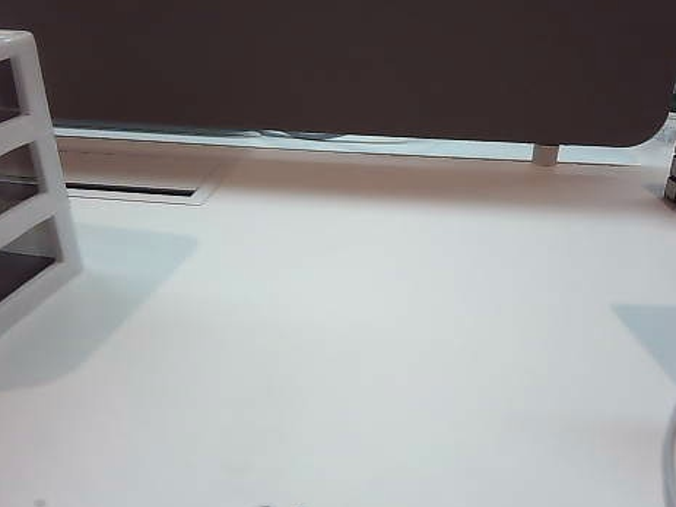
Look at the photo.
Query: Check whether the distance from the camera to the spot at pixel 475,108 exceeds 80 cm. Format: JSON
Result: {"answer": false}
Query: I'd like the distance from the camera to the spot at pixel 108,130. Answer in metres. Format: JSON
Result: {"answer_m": 0.721}
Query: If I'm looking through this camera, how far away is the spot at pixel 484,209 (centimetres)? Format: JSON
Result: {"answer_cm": 56.7}
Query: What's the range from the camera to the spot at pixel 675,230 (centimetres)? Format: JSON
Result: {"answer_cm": 53.6}
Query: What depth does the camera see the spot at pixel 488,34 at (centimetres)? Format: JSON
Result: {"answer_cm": 58.3}
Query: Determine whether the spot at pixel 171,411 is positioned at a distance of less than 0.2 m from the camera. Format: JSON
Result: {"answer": false}
